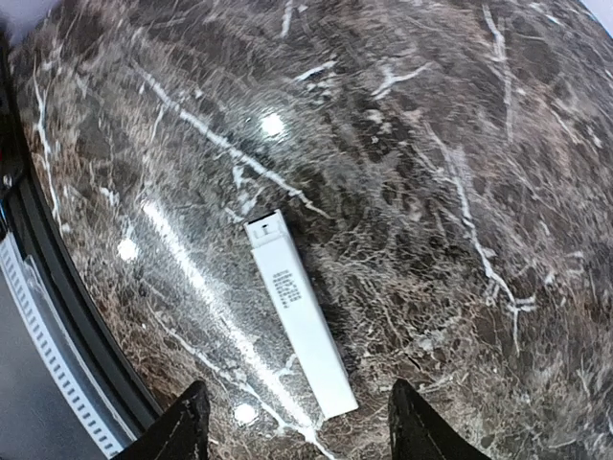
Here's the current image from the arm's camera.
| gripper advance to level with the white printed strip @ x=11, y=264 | 19.4 cm |
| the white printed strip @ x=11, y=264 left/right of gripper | left |
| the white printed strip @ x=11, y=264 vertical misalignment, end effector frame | down: 8.2 cm |
